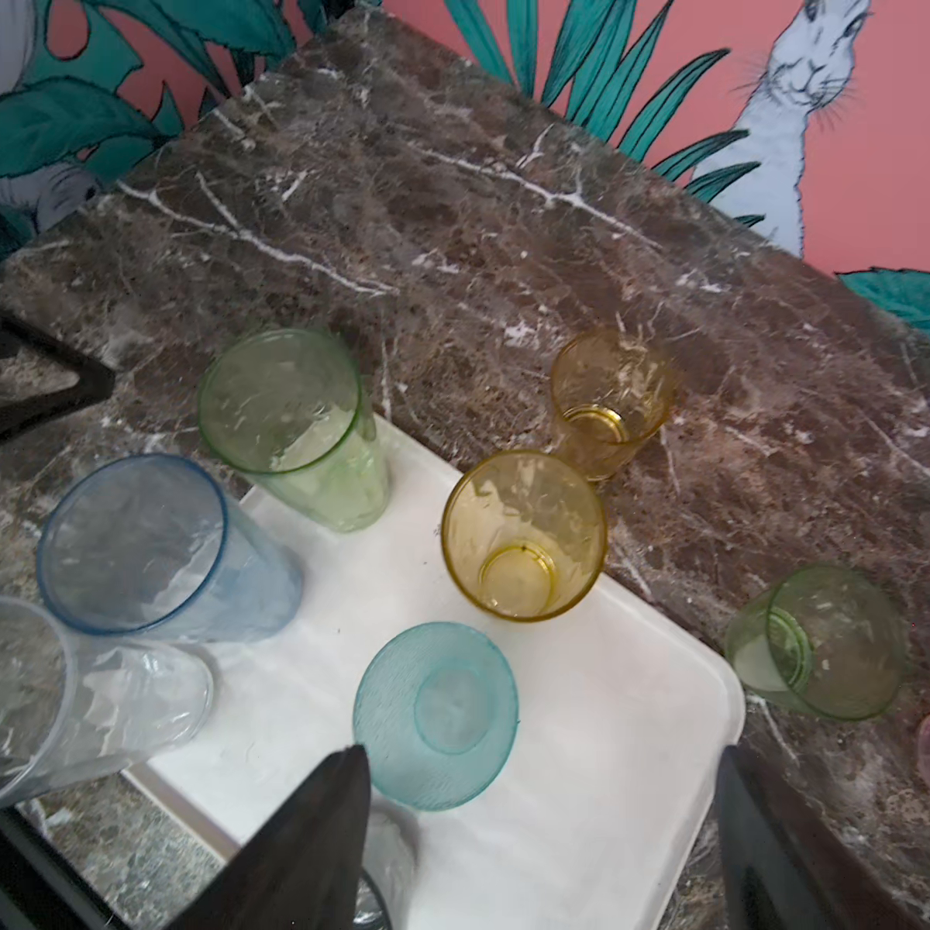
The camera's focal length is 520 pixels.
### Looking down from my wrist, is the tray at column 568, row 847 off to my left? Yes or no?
No.

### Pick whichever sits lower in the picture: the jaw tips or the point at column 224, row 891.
The point at column 224, row 891.

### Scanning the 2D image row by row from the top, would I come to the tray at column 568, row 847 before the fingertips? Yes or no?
No.

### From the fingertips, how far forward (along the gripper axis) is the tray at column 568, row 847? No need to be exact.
Roughly 14cm.

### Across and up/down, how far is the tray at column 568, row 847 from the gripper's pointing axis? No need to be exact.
Right 2cm; down 26cm.

